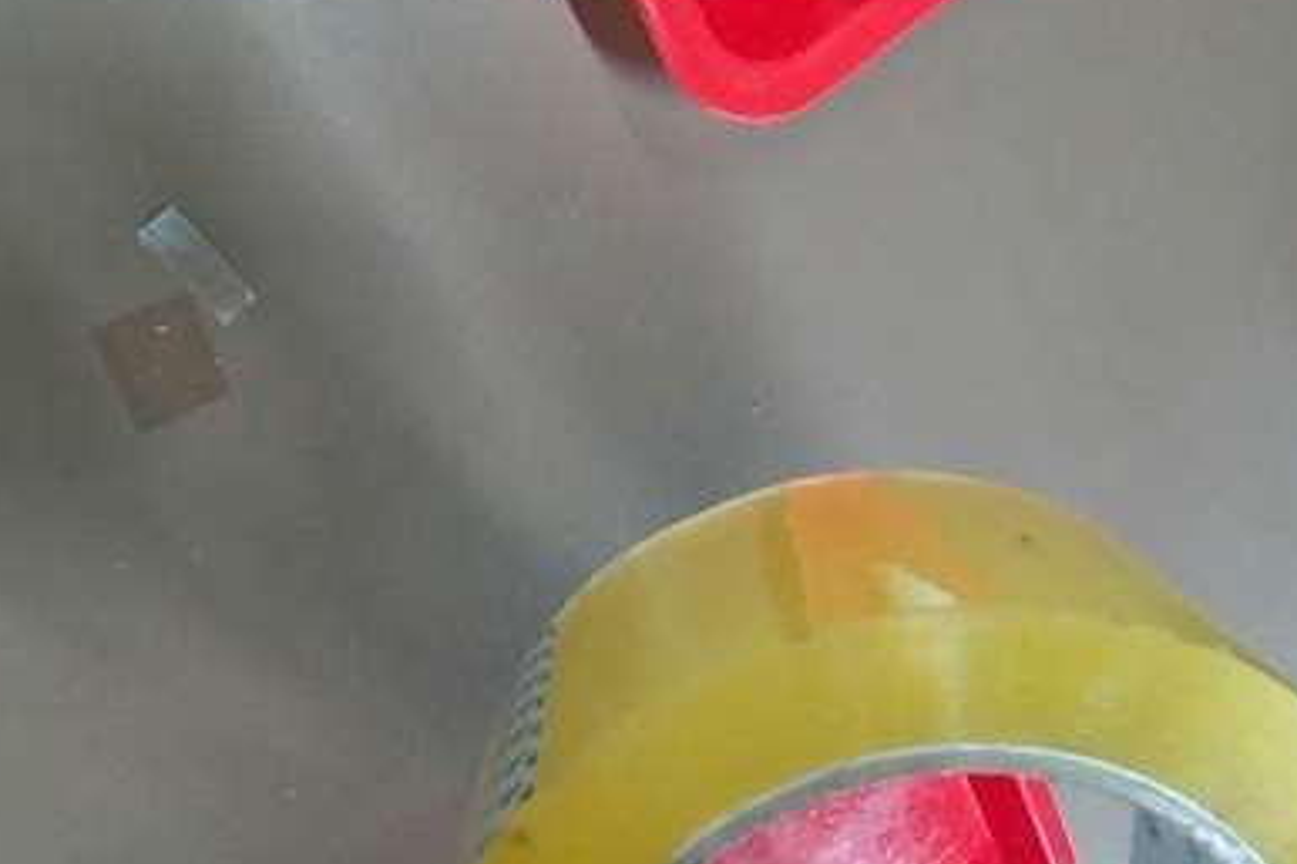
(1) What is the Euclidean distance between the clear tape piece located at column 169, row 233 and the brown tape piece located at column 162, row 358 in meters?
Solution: 0.031 m
